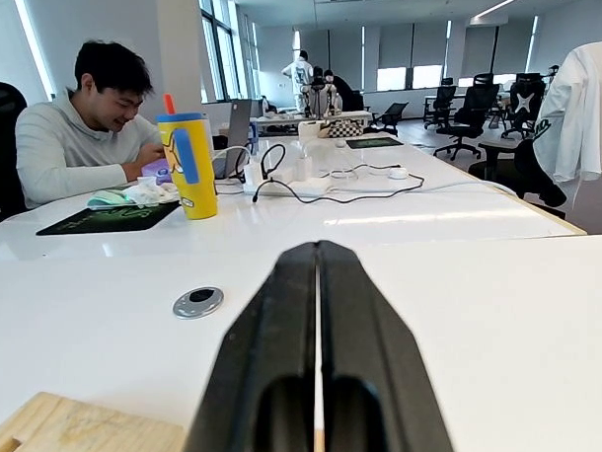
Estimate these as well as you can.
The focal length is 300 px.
distance from camera to the spot at (12, 92) ... 132.0 cm.
the spot at (218, 290) ↔ the spot at (170, 237) distance ... 25.0 cm.
deeper object, the spot at (338, 173) vs the spot at (589, 102) ... The spot at (589, 102).
estimated depth of the spot at (170, 237) ... 57.1 cm.
nearest pick (the spot at (218, 290), the spot at (578, 136)) ... The spot at (218, 290).
the spot at (333, 200) distance from viewpoint ... 70.1 cm.
distance between the spot at (12, 92) and the spot at (333, 200) ... 153.8 cm.
